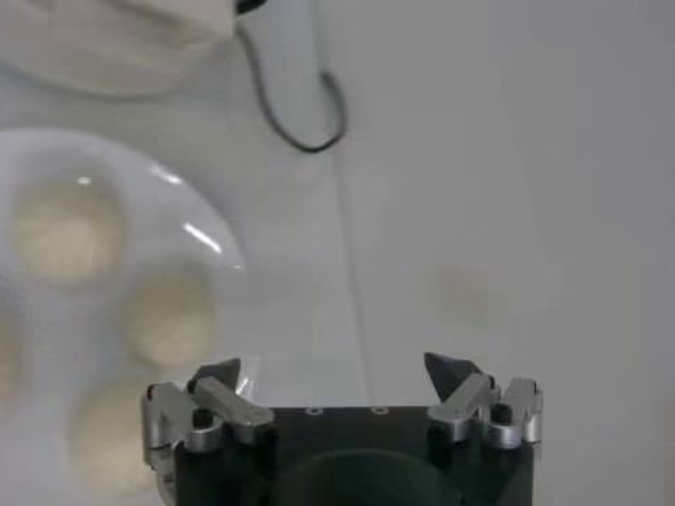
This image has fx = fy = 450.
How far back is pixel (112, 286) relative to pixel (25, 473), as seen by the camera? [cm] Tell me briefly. The gap is 6.5 cm.
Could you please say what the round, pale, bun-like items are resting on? They are resting on a shiny, whitish round plate or dish.
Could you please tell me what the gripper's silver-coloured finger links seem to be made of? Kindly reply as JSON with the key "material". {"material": "metal"}
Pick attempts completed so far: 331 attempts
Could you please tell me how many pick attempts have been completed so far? So far, 331 pick attempts have been completed.
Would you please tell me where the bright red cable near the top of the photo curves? The cable near the top is actually dark grey or black rather than red, and it curves into a hook shape to the left of the photo's centre.
